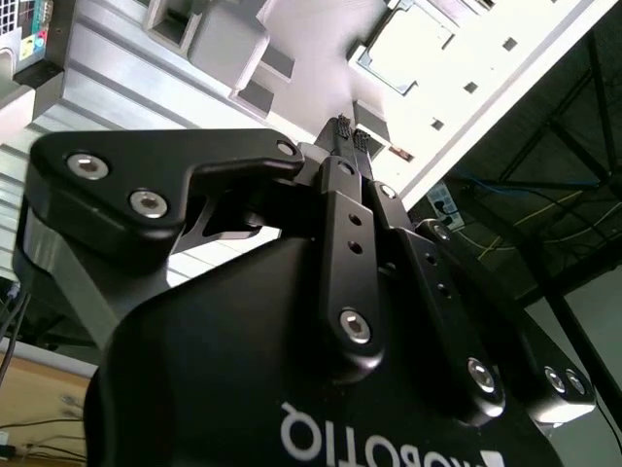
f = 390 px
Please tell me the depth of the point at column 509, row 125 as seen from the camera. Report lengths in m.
1.191m
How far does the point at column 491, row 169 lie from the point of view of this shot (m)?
1.300m
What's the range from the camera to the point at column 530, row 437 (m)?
0.082m
